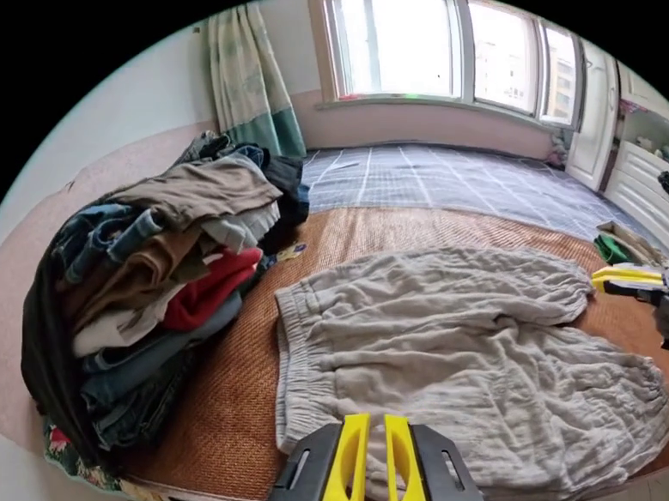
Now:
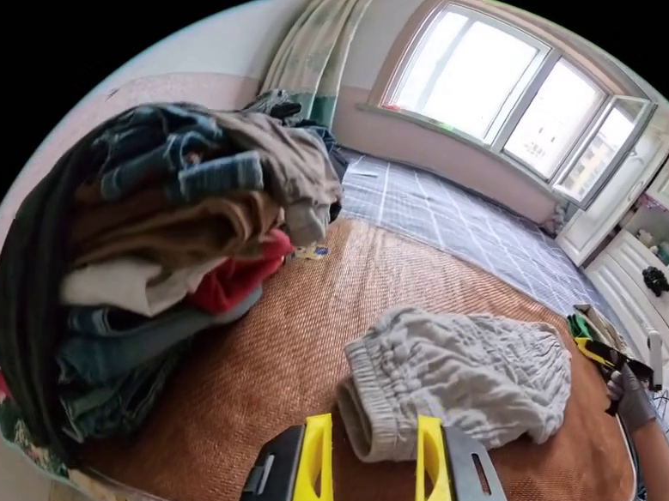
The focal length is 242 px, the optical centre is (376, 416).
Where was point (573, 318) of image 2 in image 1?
[600, 240]
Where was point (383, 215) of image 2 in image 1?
[363, 196]
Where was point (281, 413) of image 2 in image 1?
[260, 399]
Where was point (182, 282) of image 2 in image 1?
[151, 315]
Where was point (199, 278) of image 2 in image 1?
[164, 307]
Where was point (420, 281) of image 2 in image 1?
[405, 242]
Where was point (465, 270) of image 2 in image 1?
[459, 219]
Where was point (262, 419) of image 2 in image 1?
[245, 408]
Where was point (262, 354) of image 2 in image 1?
[244, 353]
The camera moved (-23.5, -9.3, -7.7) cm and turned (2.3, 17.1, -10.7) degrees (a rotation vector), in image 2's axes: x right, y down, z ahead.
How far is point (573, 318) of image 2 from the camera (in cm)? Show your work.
In image 1: (600, 240)
Lens distortion: too large to triangulate
Estimated depth ≈ 155.9 cm
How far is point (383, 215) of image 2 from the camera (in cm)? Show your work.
In image 1: (363, 196)
Lens distortion: too large to triangulate
Estimated depth ≈ 137.7 cm
